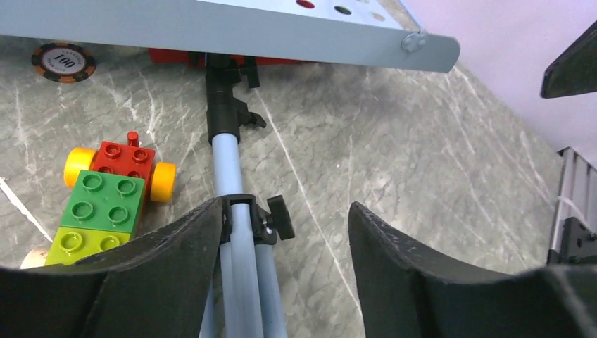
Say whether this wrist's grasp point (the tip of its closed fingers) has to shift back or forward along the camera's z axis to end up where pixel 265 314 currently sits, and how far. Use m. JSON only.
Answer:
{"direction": "forward", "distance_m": 0.038}

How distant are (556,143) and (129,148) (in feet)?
2.209

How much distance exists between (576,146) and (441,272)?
65.6 cm

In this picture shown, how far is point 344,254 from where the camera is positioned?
25.4 cm

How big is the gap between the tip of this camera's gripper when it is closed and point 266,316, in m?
0.083

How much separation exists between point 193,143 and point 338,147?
14.1cm

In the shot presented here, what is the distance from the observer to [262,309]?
0.190m

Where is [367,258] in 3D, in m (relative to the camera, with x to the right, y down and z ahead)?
(0.025, 0.031, 0.107)

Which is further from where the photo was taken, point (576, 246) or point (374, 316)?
point (576, 246)

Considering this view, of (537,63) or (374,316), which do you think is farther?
(537,63)

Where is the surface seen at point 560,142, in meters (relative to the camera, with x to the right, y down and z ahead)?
(0.471, -0.051, 0.538)

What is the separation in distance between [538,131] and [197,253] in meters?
0.654

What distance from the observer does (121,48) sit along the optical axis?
0.265 m

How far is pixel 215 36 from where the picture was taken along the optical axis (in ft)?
0.654

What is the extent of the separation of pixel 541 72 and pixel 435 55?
37.6 cm

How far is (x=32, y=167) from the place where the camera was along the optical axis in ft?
0.637

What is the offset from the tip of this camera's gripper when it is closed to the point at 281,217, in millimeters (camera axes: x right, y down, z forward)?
(-5, 13, 53)

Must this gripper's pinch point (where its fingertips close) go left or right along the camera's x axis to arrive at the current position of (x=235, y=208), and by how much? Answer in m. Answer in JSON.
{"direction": "left", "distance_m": 0.031}

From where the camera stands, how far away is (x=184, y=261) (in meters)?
0.099

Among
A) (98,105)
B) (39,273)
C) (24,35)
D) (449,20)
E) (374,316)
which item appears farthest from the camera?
(449,20)

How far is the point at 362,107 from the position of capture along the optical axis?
35.9cm

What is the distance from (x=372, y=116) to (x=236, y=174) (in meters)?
0.207

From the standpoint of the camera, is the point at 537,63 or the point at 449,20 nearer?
the point at 537,63

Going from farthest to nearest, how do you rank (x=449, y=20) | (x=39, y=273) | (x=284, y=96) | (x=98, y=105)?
(x=449, y=20) > (x=284, y=96) > (x=98, y=105) > (x=39, y=273)

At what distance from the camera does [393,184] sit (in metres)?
0.317

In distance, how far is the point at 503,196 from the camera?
38.6 centimetres

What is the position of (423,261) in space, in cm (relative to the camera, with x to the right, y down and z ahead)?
(3.2, 2.3, 7.7)
